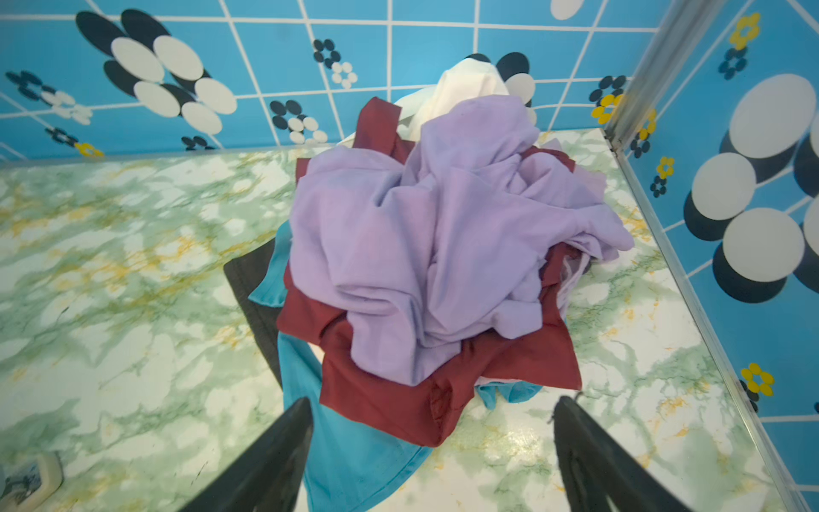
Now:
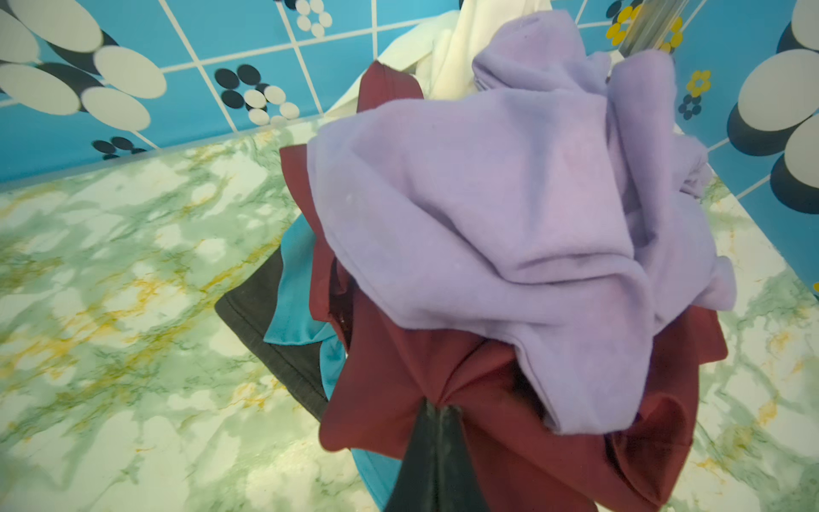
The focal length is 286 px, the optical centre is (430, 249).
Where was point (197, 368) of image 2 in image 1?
[200, 307]
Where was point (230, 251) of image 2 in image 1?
[247, 230]
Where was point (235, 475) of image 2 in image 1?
[202, 389]
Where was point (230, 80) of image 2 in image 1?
[280, 109]
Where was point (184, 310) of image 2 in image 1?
[204, 265]
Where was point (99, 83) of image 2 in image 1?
[194, 100]
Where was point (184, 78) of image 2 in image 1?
[249, 103]
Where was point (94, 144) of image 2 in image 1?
[182, 138]
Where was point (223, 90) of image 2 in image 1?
[274, 115]
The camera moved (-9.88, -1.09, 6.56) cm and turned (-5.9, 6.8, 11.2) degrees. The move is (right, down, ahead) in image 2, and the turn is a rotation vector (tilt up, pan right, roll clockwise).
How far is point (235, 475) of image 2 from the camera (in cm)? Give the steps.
In image 1: (202, 389)
Lens distortion: small, but non-square pixels can throw off triangulation
Depth: about 23.6 cm
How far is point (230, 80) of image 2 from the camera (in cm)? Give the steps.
In image 1: (280, 109)
Lens distortion: small, but non-square pixels can throw off triangulation
Depth: about 34.9 cm
